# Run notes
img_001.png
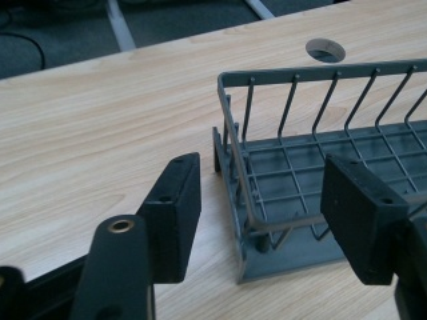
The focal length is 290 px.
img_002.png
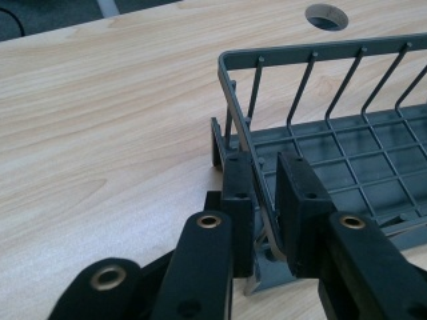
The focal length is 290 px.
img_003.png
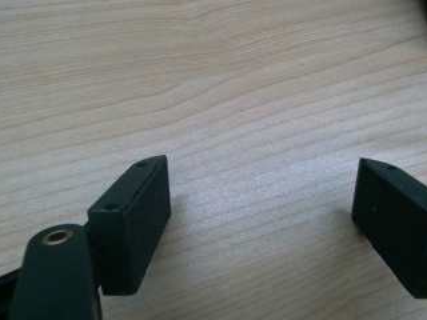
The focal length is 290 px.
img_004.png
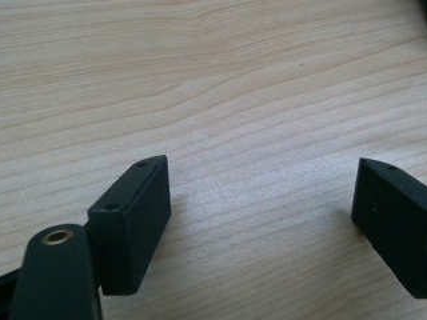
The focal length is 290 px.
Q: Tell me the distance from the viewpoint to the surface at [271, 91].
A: Approx. 13.7 centimeters
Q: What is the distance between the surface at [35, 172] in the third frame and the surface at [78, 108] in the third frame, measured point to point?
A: Approx. 3.4 centimeters
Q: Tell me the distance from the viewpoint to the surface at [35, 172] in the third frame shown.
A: Approx. 12.3 centimeters
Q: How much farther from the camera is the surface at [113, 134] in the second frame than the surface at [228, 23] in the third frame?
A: 6.8 centimeters
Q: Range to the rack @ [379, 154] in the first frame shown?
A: Approx. 23.7 centimeters
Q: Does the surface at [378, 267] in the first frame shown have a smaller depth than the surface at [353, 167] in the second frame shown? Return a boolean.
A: True
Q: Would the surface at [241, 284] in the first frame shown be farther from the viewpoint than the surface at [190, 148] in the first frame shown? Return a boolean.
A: False
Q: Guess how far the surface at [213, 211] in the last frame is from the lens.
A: Approx. 11.1 centimeters
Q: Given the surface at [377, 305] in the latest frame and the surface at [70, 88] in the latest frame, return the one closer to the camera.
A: The surface at [377, 305] in the latest frame
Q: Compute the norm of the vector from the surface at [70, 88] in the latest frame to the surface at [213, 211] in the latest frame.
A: Approx. 9.3 centimeters
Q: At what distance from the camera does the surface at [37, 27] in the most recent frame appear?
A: Approx. 16.7 centimeters
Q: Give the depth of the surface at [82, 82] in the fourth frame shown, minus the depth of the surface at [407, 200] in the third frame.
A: 8.2 centimeters
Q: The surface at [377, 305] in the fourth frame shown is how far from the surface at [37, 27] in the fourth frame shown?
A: Approx. 20.8 centimeters
